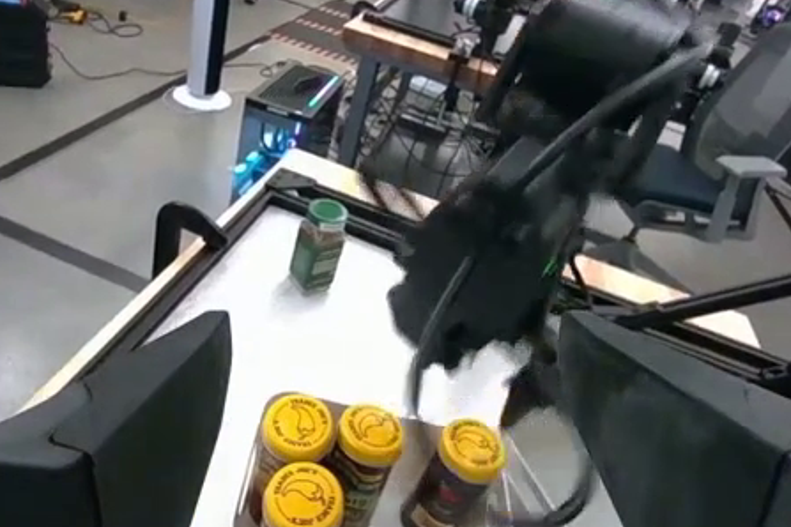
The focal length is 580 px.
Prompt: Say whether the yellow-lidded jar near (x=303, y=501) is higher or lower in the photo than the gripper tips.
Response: lower

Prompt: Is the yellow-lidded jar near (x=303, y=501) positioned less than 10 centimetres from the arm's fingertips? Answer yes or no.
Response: no

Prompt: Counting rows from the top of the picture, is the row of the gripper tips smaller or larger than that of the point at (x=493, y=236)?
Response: larger

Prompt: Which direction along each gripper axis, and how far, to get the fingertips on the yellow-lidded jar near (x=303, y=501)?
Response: left 3.9 centimetres, down 21.6 centimetres, forward 18.0 centimetres

